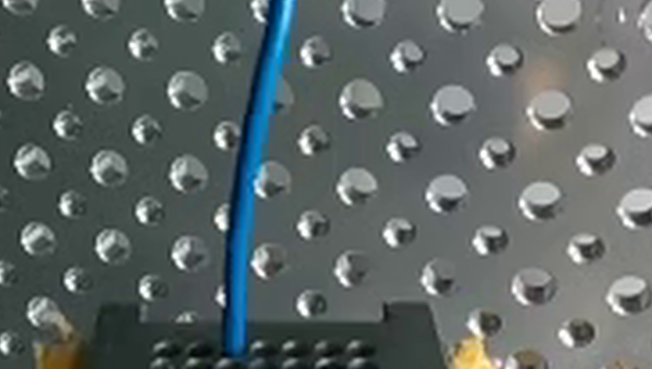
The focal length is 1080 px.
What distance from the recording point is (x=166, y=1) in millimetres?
240

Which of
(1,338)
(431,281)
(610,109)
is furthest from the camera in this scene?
(1,338)

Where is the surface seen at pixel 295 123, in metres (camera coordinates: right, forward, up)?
(-0.007, 0.242, 0.014)

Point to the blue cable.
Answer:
(259, 109)

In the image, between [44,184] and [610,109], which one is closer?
[610,109]

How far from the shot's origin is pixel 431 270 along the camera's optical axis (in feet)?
0.82

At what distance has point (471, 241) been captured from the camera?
243 mm

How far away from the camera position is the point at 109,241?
0.859 ft

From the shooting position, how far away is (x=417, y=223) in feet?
0.80

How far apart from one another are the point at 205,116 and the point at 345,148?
33mm

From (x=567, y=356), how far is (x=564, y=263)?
2.3 cm

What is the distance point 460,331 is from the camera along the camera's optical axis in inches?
9.84

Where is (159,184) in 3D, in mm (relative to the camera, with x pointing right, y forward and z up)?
(-39, 253, 0)

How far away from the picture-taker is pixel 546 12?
0.23 m

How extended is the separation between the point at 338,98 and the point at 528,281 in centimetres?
5.9

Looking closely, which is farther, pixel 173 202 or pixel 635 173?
pixel 173 202

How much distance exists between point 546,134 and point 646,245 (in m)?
0.03

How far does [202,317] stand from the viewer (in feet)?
0.86
